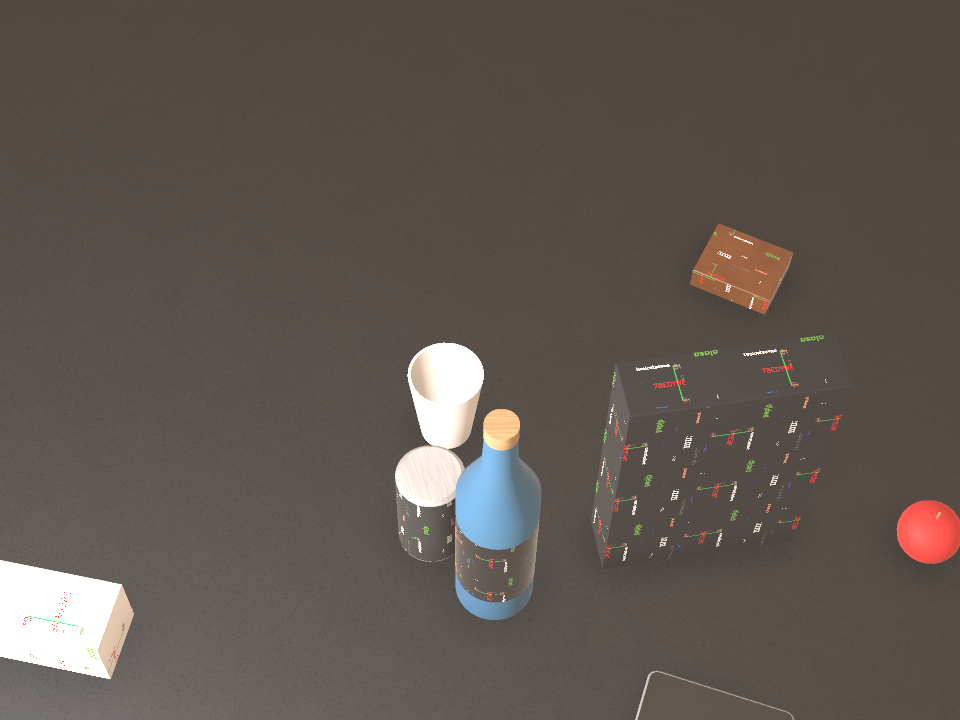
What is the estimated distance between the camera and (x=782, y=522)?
1499 millimetres

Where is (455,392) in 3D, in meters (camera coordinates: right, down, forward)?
(-0.025, 0.034, 1.596)

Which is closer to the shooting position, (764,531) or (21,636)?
(21,636)

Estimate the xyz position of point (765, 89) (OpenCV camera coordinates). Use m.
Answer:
(0.349, -0.331, 1.881)

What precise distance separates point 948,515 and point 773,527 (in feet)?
0.553

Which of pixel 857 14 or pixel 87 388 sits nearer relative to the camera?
pixel 87 388

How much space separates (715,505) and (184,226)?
699 mm

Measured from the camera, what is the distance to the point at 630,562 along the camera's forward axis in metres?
1.515

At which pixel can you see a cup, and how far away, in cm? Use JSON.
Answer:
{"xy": [445, 384], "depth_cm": 158.9}

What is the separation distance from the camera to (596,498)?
149.6 cm

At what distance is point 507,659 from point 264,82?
0.802m

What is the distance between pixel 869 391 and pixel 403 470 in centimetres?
53.1

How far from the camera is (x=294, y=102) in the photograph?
1858 millimetres

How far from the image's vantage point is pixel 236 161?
1.805 m

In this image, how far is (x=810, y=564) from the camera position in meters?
1.524

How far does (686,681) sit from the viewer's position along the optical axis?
1.445m

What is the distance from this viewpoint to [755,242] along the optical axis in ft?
5.621

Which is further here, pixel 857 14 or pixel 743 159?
pixel 857 14

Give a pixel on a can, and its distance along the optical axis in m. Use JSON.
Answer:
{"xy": [427, 501], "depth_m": 1.420}
